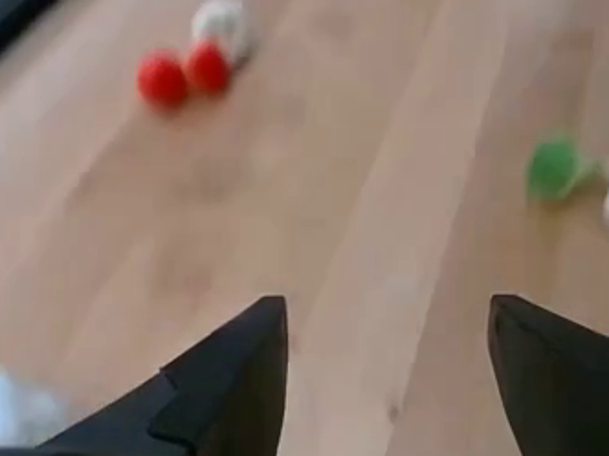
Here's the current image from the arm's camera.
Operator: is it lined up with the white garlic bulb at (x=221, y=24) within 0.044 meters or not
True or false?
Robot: false
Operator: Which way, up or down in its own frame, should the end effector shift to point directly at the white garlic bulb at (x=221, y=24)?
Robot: up
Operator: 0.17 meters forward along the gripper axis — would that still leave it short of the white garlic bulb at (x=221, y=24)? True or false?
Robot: true
